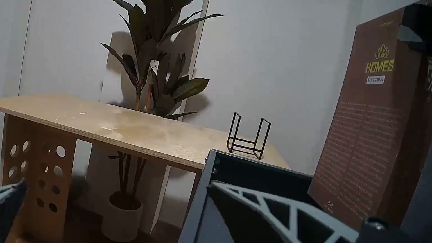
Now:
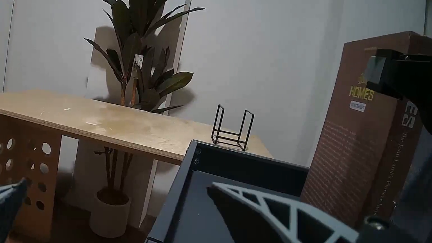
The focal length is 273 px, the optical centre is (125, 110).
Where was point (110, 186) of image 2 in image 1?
[122, 190]
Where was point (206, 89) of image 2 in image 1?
[221, 96]
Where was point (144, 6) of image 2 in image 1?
[160, 12]
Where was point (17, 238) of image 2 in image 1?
[30, 240]
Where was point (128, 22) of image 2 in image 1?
[144, 27]
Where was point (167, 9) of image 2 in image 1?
[183, 15]
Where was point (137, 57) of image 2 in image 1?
[153, 63]
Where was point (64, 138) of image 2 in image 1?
[79, 142]
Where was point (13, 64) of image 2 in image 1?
[29, 67]
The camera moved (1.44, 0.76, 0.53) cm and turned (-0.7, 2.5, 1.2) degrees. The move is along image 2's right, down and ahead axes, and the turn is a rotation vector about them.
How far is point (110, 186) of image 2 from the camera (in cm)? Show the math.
Same point in image 1: (122, 190)
Lens distortion: small
Corrected for the turn = (122, 190) rotated by (0.7, -2.5, -1.2) degrees = (112, 187)
Shift in x = 112 − 110 = 2 px, too small to triangulate
Depth ≈ 160.4 cm
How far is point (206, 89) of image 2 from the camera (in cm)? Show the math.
Same point in image 1: (221, 96)
Lens distortion: small
Corrected for the turn = (221, 96) rotated by (0.7, -2.5, -1.2) degrees = (208, 91)
Shift in x = 208 − 206 = 2 px, too small to triangulate
Depth ≈ 165.1 cm
